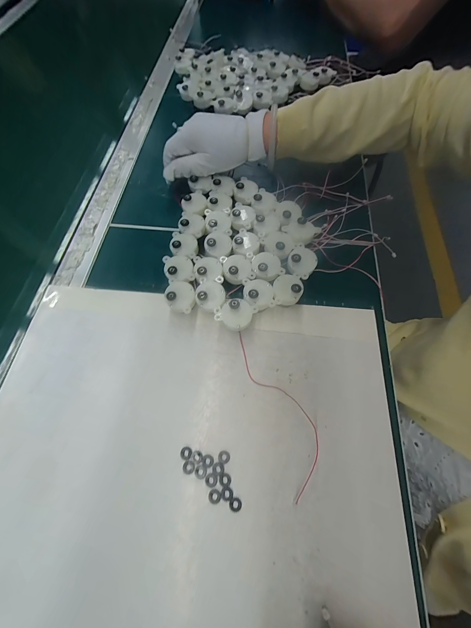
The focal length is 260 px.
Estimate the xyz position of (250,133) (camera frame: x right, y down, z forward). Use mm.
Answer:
(19, -221, 313)

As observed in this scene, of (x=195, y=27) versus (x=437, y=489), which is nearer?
(x=437, y=489)

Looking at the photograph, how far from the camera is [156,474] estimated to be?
223 mm

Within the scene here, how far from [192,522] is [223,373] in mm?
124

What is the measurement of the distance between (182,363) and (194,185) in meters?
0.235

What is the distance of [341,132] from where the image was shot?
0.299 metres

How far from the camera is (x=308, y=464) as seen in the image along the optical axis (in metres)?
0.226

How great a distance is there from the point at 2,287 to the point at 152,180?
74.0 centimetres

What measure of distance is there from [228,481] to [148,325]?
6.90 inches

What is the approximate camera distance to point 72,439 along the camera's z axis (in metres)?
0.241

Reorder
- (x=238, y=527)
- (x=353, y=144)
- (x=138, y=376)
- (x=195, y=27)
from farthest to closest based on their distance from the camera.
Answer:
(x=195, y=27) → (x=353, y=144) → (x=138, y=376) → (x=238, y=527)

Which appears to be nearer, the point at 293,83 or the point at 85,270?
the point at 85,270

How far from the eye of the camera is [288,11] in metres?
0.620

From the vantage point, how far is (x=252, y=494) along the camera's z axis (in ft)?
0.715

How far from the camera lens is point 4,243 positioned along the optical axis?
0.793 meters

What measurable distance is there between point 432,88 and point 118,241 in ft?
1.275

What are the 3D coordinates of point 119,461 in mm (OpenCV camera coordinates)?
(-104, 134, 231)

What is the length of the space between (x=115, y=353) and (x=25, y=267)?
79.0cm

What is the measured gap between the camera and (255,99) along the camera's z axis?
0.416m

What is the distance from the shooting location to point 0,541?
20.3 cm

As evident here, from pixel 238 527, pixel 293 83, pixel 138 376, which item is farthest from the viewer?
pixel 293 83

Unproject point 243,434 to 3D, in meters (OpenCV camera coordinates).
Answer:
(0.008, 0.112, 0.237)

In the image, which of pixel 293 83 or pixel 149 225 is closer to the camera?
pixel 149 225
